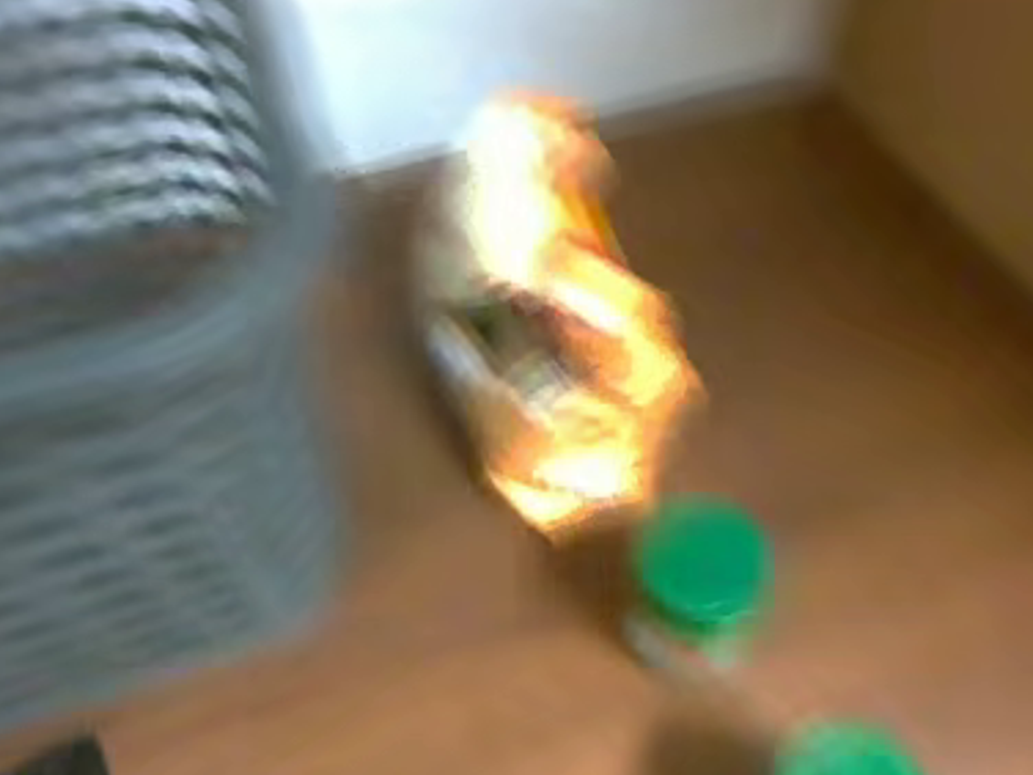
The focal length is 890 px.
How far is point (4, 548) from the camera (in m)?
0.305
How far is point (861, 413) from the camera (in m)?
0.594
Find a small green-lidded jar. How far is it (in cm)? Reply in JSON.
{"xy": [699, 540], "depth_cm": 43.8}
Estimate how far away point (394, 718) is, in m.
0.468
